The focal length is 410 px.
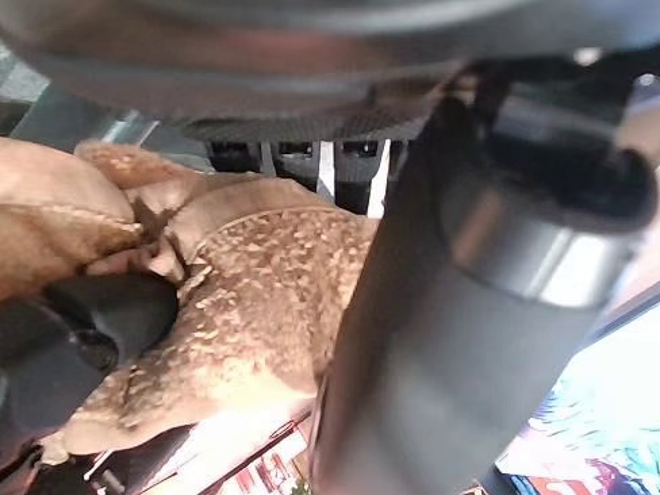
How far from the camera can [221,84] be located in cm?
6.0

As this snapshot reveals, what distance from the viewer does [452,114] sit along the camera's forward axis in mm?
61

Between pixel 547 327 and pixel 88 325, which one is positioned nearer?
pixel 547 327

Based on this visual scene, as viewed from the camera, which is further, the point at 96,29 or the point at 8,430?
the point at 8,430

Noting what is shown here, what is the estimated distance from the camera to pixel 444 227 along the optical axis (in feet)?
0.208

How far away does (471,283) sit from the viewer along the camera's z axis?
6.2cm

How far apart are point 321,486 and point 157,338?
0.184 feet

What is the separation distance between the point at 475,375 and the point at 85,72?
77 mm

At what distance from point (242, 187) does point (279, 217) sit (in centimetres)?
1.3

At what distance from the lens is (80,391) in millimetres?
104

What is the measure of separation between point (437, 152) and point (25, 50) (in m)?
0.064

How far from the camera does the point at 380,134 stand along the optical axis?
0.258ft

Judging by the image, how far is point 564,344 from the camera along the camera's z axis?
0.215 feet

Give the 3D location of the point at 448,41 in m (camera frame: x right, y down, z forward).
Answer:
(0.016, -0.027, 0.054)

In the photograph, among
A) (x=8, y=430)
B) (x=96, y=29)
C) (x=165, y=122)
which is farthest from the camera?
(x=8, y=430)

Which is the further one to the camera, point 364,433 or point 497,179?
point 364,433

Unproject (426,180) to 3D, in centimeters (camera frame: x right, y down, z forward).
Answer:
(1.6, -1.1, 6.5)

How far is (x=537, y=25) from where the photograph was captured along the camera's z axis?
0.166ft

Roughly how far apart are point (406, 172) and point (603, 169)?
29 mm

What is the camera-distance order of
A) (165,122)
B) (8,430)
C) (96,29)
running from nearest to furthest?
(96,29) < (165,122) < (8,430)

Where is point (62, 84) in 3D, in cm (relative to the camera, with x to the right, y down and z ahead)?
(-4.3, -2.6, 6.6)

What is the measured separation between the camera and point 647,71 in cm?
5.5
